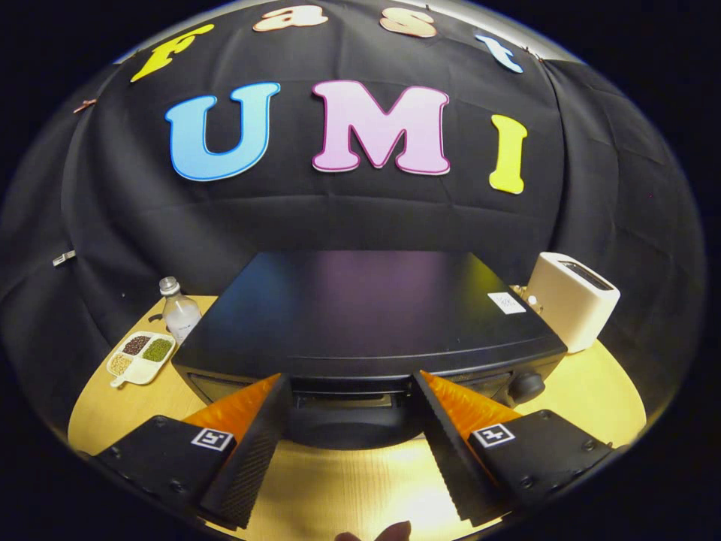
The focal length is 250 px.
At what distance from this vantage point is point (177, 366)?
130mm

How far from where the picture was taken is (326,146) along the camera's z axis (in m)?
0.518

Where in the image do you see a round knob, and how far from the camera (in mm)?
(526,385), 148 mm

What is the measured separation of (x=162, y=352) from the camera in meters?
0.330

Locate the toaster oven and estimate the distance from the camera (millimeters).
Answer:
(371, 315), 190 millimeters

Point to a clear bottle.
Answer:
(180, 311)

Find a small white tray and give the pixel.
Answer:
(142,358)

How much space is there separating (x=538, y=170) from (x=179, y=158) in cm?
106.5

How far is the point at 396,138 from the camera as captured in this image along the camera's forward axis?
0.523 m

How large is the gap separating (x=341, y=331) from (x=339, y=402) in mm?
59

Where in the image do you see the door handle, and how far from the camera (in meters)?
(348, 402), 0.143 meters

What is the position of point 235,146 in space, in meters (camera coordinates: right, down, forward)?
(-0.305, -0.360, 0.483)

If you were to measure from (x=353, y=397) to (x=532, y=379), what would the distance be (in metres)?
0.150

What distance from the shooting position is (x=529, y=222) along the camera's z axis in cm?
67.0

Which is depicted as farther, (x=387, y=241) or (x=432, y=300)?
(x=387, y=241)

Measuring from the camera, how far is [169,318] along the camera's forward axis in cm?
25.7

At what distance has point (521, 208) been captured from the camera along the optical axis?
2.106 ft

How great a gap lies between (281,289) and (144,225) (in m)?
0.644

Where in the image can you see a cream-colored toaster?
(574, 300)

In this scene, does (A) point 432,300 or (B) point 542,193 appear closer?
(A) point 432,300

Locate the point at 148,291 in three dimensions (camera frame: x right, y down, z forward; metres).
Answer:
(-0.693, 0.071, 0.581)

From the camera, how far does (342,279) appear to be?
241mm

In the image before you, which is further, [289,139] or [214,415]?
[289,139]
